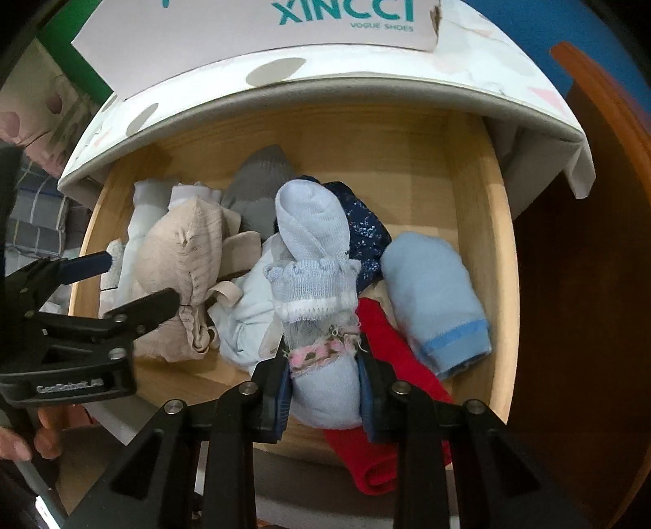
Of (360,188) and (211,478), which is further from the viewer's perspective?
(360,188)

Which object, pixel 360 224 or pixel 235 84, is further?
pixel 360 224

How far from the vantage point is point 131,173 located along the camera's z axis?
24.6cm

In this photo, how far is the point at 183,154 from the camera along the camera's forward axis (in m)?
0.286

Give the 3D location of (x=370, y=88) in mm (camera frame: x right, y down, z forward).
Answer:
(21, -81, 85)

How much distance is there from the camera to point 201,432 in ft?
0.210

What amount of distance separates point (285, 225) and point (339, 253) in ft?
0.094

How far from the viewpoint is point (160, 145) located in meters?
0.265

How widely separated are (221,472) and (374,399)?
0.052m

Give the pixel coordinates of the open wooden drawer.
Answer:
[479,228]

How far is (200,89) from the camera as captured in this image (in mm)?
102

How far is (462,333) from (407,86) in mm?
123

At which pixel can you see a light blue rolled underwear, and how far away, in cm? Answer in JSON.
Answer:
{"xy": [434, 298], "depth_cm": 13.1}

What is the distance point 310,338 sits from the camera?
0.093 metres

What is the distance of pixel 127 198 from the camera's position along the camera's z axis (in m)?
0.250

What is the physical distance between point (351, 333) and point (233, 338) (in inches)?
4.14

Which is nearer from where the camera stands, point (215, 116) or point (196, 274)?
point (215, 116)

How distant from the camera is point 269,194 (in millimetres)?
193

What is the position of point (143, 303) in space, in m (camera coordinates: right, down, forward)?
(-0.091, 0.014, 0.105)
